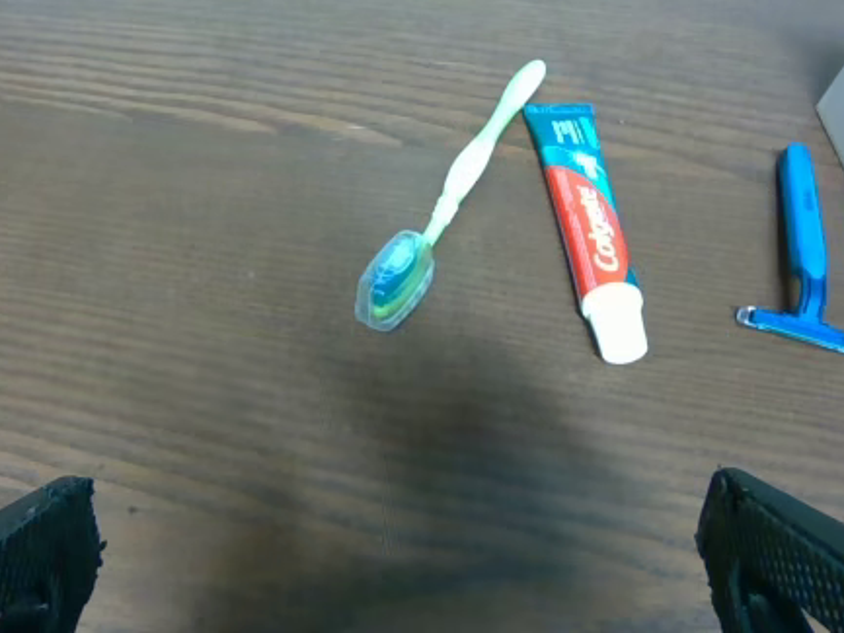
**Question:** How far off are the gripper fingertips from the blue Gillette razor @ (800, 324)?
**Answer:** About 20.9 centimetres straight-line.

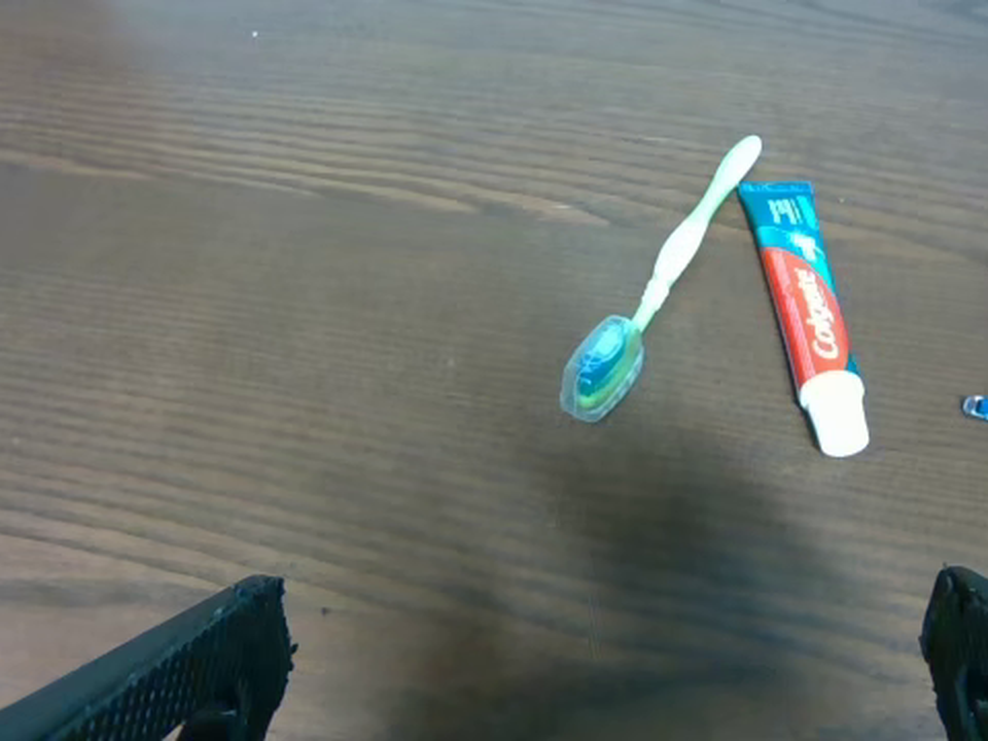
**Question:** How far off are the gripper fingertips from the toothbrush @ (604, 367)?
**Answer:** About 14.3 centimetres straight-line.

